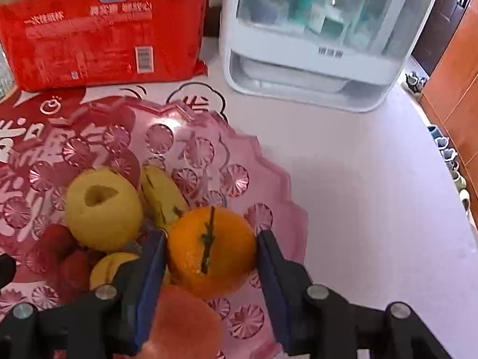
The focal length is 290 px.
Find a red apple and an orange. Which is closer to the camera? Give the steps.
Red apple: pixel (179, 333), depth ≈ 13.7 cm
Orange: pixel (211, 253), depth ≈ 9.9 cm
Compare the depths: 9.9 < 13.7
Closer: orange
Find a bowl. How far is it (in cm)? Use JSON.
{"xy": [255, 160], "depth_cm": 24.2}
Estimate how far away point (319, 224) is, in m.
0.277
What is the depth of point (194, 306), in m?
0.151
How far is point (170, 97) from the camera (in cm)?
36.9
